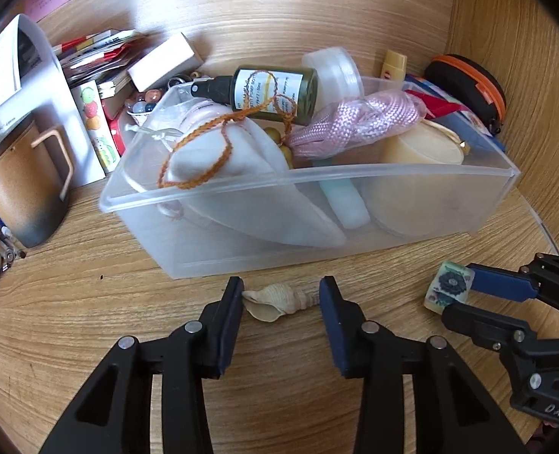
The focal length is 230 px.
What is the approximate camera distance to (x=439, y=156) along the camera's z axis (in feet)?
0.365

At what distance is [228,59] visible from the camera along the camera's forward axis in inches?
9.80

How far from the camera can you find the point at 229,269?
0.449 feet

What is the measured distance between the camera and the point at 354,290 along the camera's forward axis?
13.4cm

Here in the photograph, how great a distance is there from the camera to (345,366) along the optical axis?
65 millimetres

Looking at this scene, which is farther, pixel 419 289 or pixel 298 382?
pixel 419 289

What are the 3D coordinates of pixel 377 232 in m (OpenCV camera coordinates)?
(0.059, 0.003, 0.130)

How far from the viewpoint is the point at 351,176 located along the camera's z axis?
0.286ft

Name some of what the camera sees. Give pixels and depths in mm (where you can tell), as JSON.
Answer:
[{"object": "small cream seashell", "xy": [276, 302], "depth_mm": 118}, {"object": "brown mug", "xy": [25, 192]}, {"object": "clear plastic bin", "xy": [321, 180]}]

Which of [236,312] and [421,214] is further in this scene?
[421,214]

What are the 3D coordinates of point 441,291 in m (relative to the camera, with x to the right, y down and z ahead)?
(0.095, 0.038, 0.109)

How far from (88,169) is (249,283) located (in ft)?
0.729

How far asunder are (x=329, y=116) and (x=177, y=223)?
9.6cm

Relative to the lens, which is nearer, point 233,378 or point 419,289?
point 233,378

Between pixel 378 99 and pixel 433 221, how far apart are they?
8.8 centimetres

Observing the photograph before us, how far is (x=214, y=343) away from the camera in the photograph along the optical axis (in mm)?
73

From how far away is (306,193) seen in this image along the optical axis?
0.307 feet

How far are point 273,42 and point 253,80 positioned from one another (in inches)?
7.98
